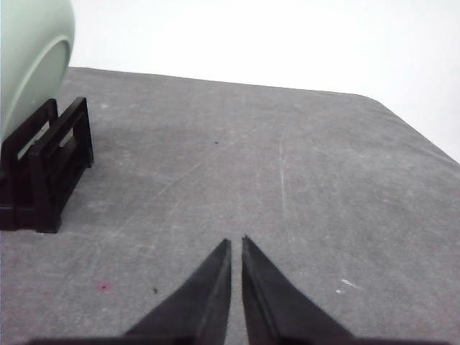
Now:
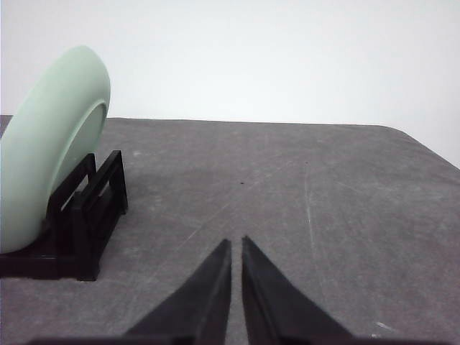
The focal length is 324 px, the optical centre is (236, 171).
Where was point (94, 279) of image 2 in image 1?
[55, 232]
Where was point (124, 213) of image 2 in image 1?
[90, 167]
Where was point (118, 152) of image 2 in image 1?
[83, 99]
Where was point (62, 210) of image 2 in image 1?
[19, 158]
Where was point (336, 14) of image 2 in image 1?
out of view
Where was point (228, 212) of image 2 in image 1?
[200, 170]
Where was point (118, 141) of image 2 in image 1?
[84, 92]
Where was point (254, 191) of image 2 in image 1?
[228, 151]
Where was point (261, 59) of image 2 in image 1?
[243, 14]
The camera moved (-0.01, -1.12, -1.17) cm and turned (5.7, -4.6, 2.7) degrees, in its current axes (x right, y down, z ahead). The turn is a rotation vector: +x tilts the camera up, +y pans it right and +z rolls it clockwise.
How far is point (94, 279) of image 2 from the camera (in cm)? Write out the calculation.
In image 1: (55, 232)
Lens distortion: small
Corrected for the turn = (55, 232) rotated by (-5.7, 4.6, -2.7) degrees = (88, 271)
Shift in y = 271 − 279 = -8 px, too small to triangulate
Depth ≈ 29.4 cm
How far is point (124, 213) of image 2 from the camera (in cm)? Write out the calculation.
In image 1: (90, 167)
Lens distortion: small
Corrected for the turn = (90, 167) rotated by (-5.7, 4.6, -2.7) degrees = (120, 205)
Shift in y = 205 − 213 = -8 px, too small to triangulate
Depth ≈ 38.9 cm
